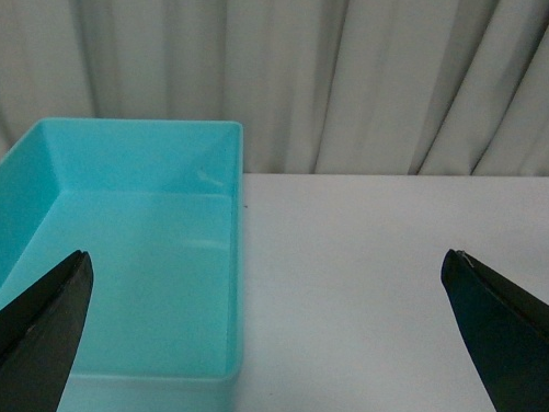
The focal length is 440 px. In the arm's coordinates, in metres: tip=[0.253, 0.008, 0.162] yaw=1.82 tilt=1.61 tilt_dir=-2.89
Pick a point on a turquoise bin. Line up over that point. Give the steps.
Turquoise bin: at (36, 254)
Spot straight below the gripper: below the image
Error right in the image ~ -0.201 m
Error up in the image ~ 0.284 m
Image right, in the arm's axes = (cos(yaw), sin(yaw)) = (cos(1.82), sin(1.82)) = (-0.247, 0.969)
Image up, in the arm's axes = (-sin(yaw), cos(yaw)) = (-0.969, -0.247)
Move = error right * image right + error up * image up = -0.201 * (-0.247, 0.969) + 0.284 * (-0.969, -0.247) = (-0.226, -0.265) m
New position = tip + move = (0.253, 0.008) + (-0.226, -0.265) = (0.027, -0.257) m
Distance to move = sqrt((-0.226)**2 + (-0.265)**2) = 0.348 m
Lined up to begin with (within 0.02 m)? 0.348 >= 0.02, so no
